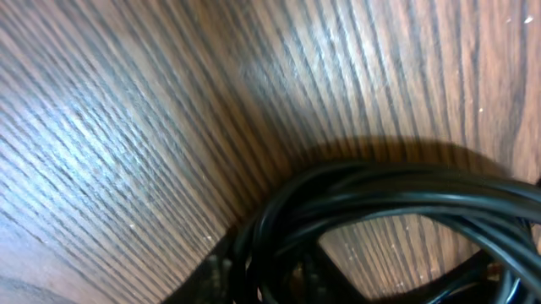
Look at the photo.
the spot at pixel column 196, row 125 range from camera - 3.0 inches
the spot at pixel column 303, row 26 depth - 2.7 inches
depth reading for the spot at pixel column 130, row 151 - 3.0 inches
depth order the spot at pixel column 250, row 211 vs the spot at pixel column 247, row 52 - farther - The spot at pixel column 250, row 211
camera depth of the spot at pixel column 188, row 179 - 3.3 inches
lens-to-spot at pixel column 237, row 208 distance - 3.5 inches
